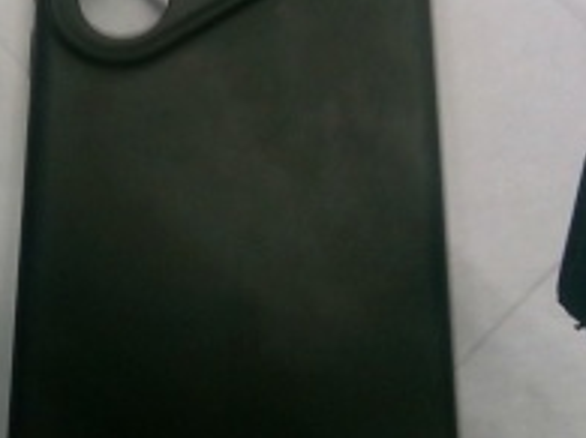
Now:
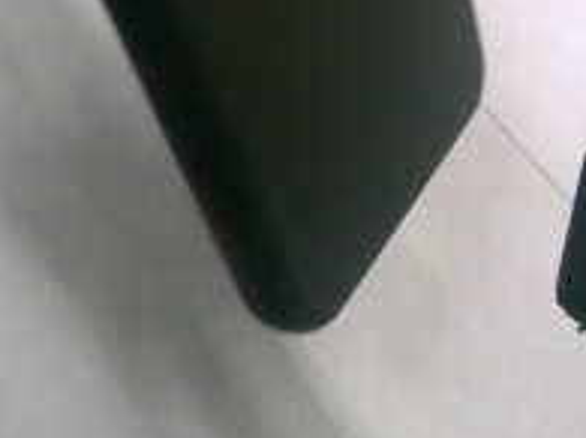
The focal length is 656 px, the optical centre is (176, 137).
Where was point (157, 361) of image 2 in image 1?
out of view
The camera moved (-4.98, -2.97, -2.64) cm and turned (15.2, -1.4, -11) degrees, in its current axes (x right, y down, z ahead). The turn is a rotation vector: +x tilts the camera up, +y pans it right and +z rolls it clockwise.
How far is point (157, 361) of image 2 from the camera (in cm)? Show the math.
Same point in image 1: out of view, so can't triangulate
Estimated depth ≈ 15.8 cm
